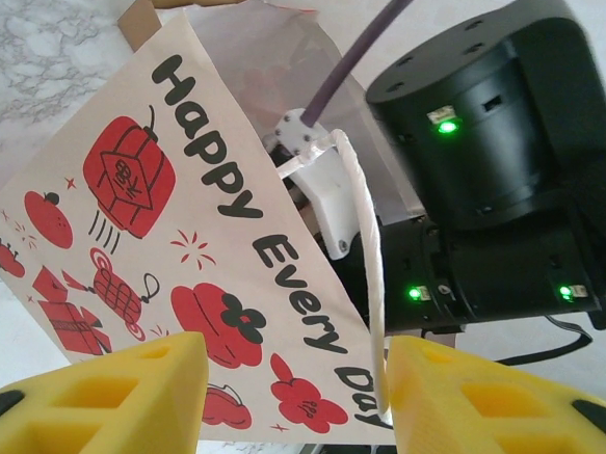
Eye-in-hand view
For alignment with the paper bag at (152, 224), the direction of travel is left.
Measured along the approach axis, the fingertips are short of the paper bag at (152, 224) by 92 millimetres.
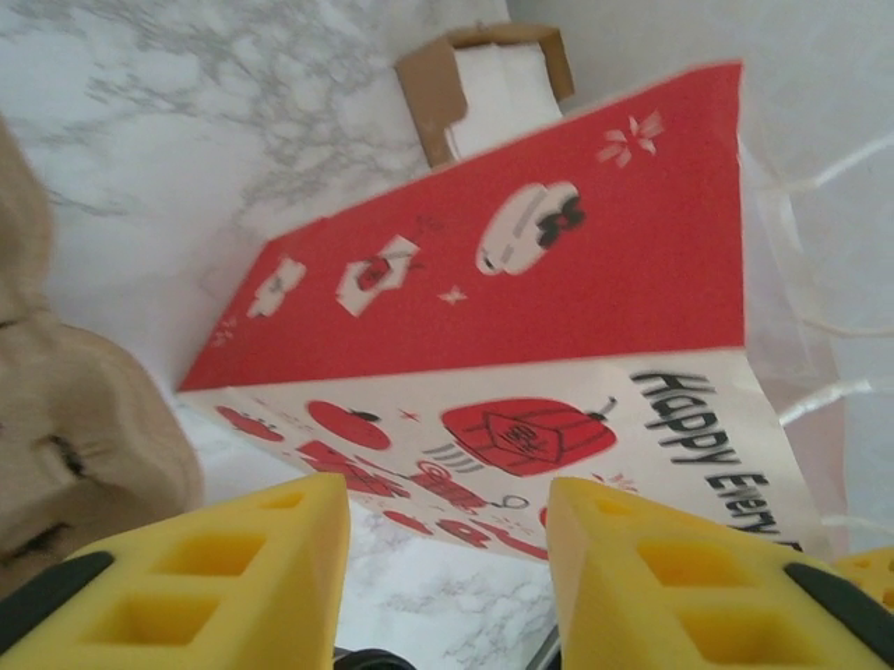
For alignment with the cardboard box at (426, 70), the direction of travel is left.
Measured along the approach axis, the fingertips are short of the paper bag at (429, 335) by 85 millimetres.
